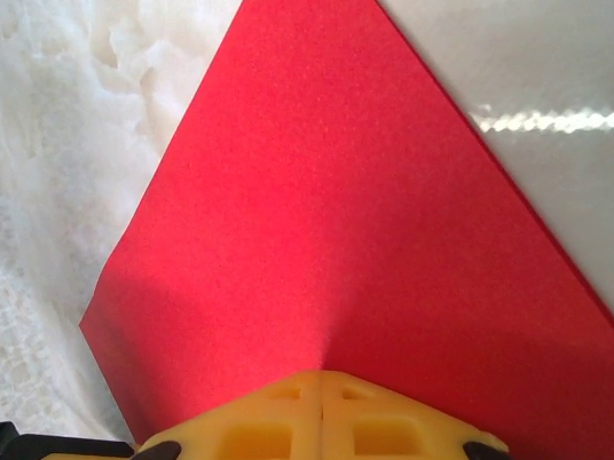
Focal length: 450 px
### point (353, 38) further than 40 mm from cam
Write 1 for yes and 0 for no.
1

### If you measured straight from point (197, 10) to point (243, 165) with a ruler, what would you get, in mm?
32

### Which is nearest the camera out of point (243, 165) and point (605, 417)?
point (605, 417)

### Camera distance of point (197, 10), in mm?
89

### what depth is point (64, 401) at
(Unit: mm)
251

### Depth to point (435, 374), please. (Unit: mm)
73

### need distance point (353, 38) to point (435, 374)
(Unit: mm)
54

